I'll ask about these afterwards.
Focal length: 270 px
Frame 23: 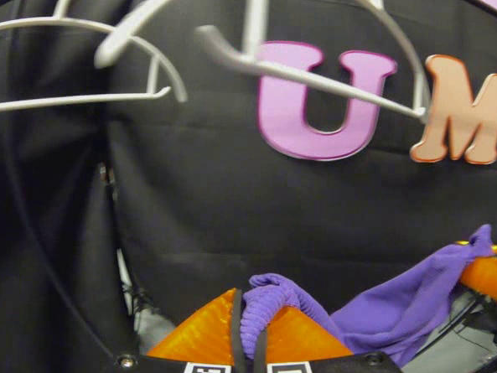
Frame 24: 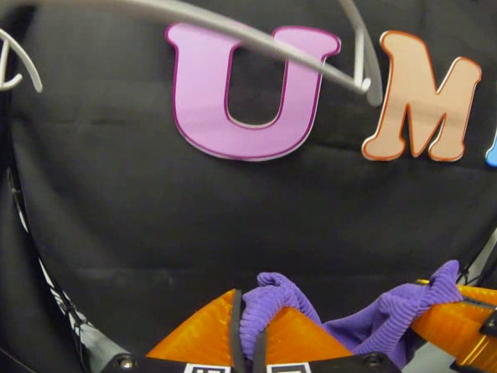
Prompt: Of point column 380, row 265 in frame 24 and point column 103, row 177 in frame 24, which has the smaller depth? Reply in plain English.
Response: Between point column 380, row 265 in frame 24 and point column 103, row 177 in frame 24, the lens is nearest to point column 103, row 177 in frame 24.

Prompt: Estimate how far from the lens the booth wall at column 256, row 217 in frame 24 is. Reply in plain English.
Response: The distance from the camera to the booth wall at column 256, row 217 in frame 24 comes out to 516 millimetres.

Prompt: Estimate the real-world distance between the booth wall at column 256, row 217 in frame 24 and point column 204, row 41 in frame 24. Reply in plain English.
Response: distance from the booth wall at column 256, row 217 in frame 24 to point column 204, row 41 in frame 24 is roughly 380 millimetres

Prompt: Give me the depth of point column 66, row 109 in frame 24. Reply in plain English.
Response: The scene depth at point column 66, row 109 in frame 24 is 411 millimetres.

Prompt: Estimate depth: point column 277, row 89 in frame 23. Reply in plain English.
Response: Relative to the camera, point column 277, row 89 in frame 23 sits at a depth of 522 millimetres.

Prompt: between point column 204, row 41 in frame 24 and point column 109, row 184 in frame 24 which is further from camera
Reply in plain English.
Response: Depth comparison of point column 204, row 41 in frame 24 and point column 109, row 184 in frame 24: the farther is point column 109, row 184 in frame 24.

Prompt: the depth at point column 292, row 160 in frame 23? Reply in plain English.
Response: From the lens, point column 292, row 160 in frame 23 is about 574 millimetres away.

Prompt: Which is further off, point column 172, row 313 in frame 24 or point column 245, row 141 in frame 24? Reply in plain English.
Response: Depth comparison of point column 172, row 313 in frame 24 and point column 245, row 141 in frame 24: the farther is point column 172, row 313 in frame 24.

